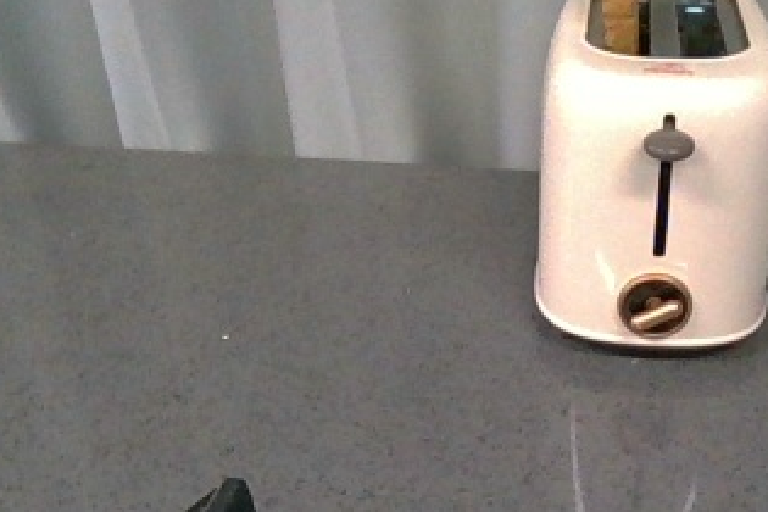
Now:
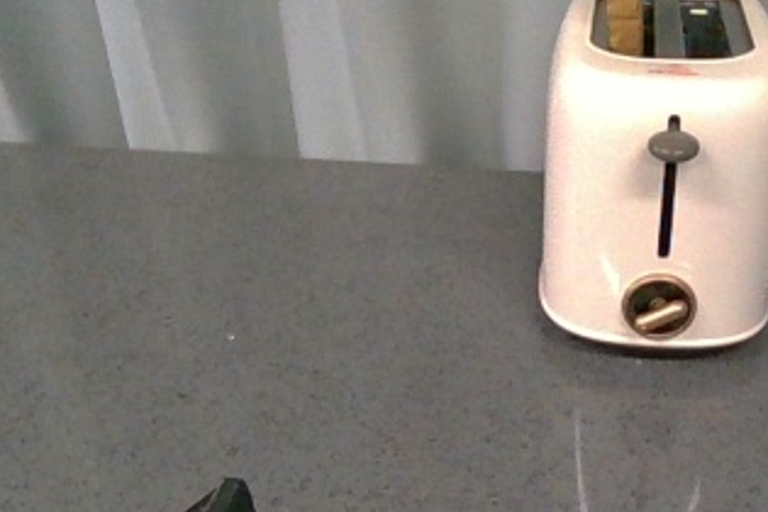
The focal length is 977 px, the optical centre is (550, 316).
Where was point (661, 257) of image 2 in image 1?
[657, 256]
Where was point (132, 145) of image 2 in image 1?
[128, 144]
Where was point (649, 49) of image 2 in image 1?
[645, 48]
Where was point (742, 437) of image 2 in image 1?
[738, 437]
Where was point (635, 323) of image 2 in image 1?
[630, 322]
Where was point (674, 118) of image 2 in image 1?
[669, 117]
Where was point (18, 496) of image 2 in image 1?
[11, 497]
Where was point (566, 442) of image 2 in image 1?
[562, 442]
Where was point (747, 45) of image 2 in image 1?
[742, 43]
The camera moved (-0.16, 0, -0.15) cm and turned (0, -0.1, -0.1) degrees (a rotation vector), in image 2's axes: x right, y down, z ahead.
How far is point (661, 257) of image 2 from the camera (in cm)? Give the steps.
In image 1: (657, 256)
Lens distortion: small
Without the rotation = (657, 256) rotated by (0, 0.1, 0.1) degrees = (659, 256)
Parallax in x = 659 - 661 = -2 px, too small to triangulate
Estimated depth ≈ 50.8 cm
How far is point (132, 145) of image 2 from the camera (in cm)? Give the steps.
In image 1: (128, 144)
Lens distortion: small
Without the rotation = (128, 144) rotated by (0, 0.1, 0.1) degrees = (130, 143)
Parallax in x = 130 - 132 = -2 px, too small to triangulate
Estimated depth ≈ 81.3 cm
